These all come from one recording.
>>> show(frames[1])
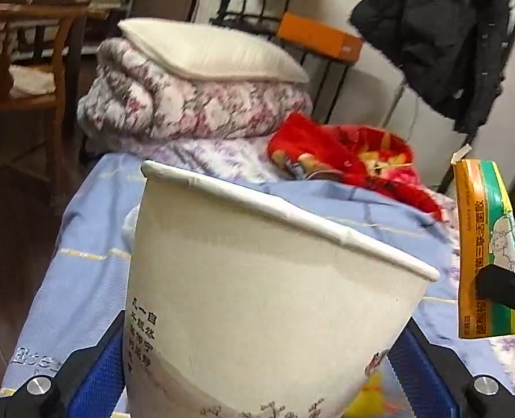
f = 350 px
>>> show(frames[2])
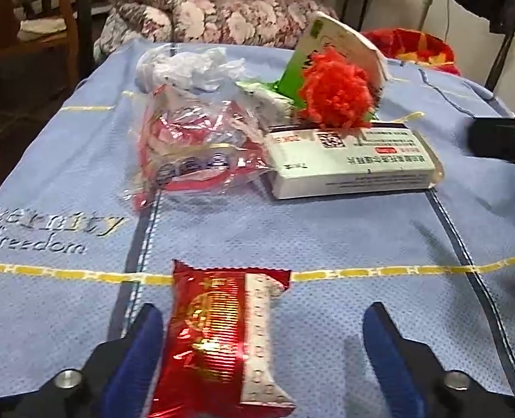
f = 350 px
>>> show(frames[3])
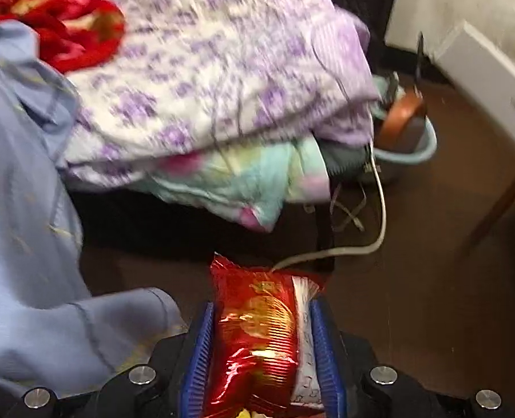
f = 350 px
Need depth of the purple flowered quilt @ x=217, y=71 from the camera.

Around 0.484 meters.

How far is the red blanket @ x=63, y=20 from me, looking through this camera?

Around 0.655 meters.

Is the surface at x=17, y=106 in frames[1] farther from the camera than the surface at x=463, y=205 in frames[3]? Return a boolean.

False

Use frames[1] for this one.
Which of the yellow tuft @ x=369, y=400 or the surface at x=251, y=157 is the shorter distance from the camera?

The yellow tuft @ x=369, y=400.

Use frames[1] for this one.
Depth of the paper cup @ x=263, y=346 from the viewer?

Around 0.071 meters.

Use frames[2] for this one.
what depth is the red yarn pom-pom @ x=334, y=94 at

Around 0.183 meters.

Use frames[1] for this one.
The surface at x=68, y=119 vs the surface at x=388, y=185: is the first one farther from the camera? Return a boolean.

True

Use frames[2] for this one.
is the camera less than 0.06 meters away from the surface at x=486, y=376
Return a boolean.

False

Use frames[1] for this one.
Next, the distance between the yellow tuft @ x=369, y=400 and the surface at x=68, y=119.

Around 1.647 meters.

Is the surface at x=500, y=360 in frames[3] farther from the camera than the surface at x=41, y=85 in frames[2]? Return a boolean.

False

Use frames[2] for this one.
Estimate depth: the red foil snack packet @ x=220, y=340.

Around 0.094 meters.

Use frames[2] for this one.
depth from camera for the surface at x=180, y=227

Around 0.162 meters.

